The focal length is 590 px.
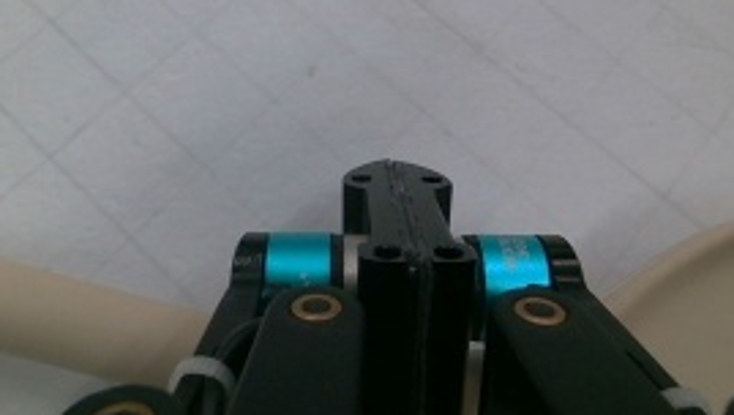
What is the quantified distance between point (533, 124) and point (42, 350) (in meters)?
0.100

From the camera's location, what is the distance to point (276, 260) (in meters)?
0.080

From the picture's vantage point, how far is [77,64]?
0.392 ft

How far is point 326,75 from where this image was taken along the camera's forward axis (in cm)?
12.5

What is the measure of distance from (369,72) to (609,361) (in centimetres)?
8.1

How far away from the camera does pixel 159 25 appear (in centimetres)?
12.4

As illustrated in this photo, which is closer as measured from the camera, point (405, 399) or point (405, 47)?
point (405, 399)

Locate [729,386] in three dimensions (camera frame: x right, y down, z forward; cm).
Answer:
(5.8, 2.9, 9.9)

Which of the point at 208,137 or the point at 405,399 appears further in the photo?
the point at 208,137

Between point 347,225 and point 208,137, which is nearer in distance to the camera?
point 347,225

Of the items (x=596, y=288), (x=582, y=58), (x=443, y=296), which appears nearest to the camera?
(x=443, y=296)

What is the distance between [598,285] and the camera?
10.9 centimetres

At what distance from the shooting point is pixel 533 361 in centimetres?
6.4

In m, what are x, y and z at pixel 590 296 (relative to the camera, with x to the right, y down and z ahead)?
(0.030, 0.012, 0.081)

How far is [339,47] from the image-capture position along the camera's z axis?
12.7 centimetres

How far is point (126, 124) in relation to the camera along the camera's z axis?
0.117m

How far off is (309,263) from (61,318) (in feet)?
0.120

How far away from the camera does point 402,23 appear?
0.130 meters

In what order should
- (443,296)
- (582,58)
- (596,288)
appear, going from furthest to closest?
(582,58)
(596,288)
(443,296)

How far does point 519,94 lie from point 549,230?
3.0 centimetres

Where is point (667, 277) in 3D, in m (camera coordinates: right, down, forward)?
(0.048, 0.011, 0.099)

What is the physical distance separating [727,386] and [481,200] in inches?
2.00

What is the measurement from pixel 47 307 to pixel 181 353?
2.0cm
